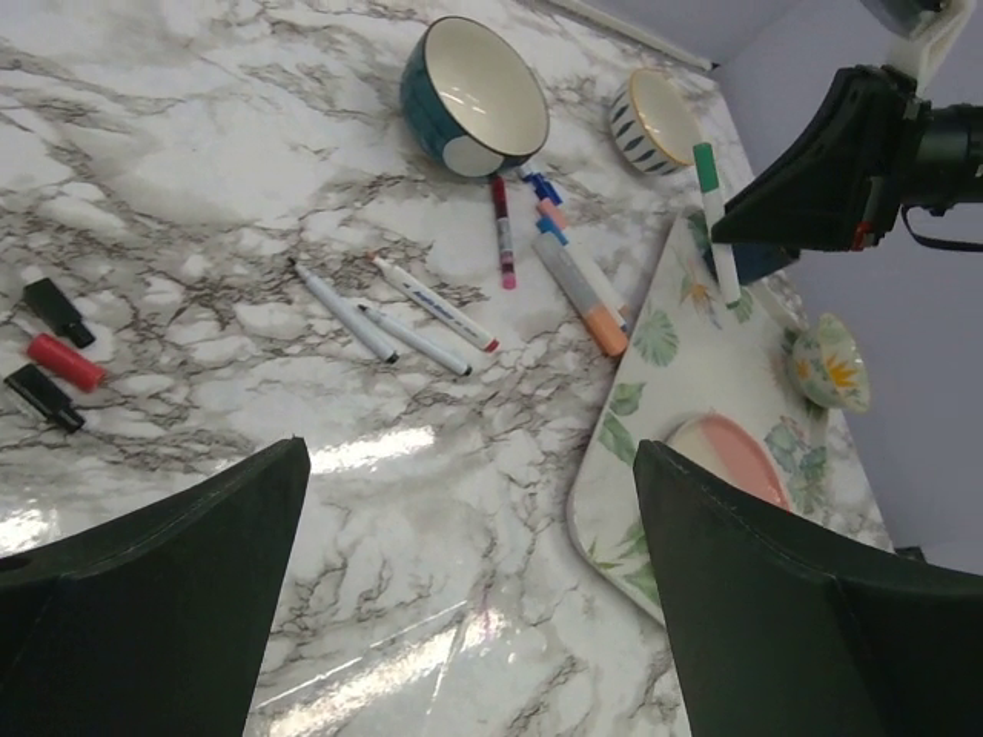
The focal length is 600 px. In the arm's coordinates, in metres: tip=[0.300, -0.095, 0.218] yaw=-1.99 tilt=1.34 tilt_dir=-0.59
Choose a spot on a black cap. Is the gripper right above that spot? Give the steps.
Black cap: pixel (42, 295)
Spot straight below the gripper: (243, 544)
Offset right in the picture ≈ -0.109 m
Offset up in the picture ≈ 0.097 m
Picture right, in the arm's axes = (cos(yaw), sin(yaw)) = (cos(-1.99), sin(-1.99)) = (-0.407, -0.913)
Picture up, in the arm's axes = (-sin(yaw), cos(yaw)) = (0.913, -0.407)
Move = offset right * picture right + offset up * picture up = -0.109 * (-0.407, -0.913) + 0.097 * (0.913, -0.407) = (0.133, 0.060) m
Target = tip + move = (0.300, -0.095) + (0.133, 0.060) = (0.433, -0.035) m
Length of the move = sqrt(0.133^2 + 0.060^2) = 0.146 m
Lined up (within 0.02 m)? 0.146 >= 0.02, so no
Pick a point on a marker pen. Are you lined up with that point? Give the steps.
Marker pen: pixel (407, 284)
Spot straight below the gripper: (243, 544)
Offset right in the picture ≈ 0.075 m
Offset up in the picture ≈ 0.173 m
Picture right, in the arm's axes = (cos(yaw), sin(yaw)) = (cos(-1.99), sin(-1.99)) = (-0.407, -0.913)
Picture up, in the arm's axes = (-sin(yaw), cos(yaw)) = (0.913, -0.407)
Move = offset right * picture right + offset up * picture up = 0.075 * (-0.407, -0.913) + 0.173 * (0.913, -0.407) = (0.127, -0.139) m
Target = tip + move = (0.300, -0.095) + (0.127, -0.139) = (0.427, -0.234) m
Length of the move = sqrt(0.127^2 + (-0.139)^2) = 0.188 m
Lined up (within 0.02 m)? 0.188 >= 0.02, so no
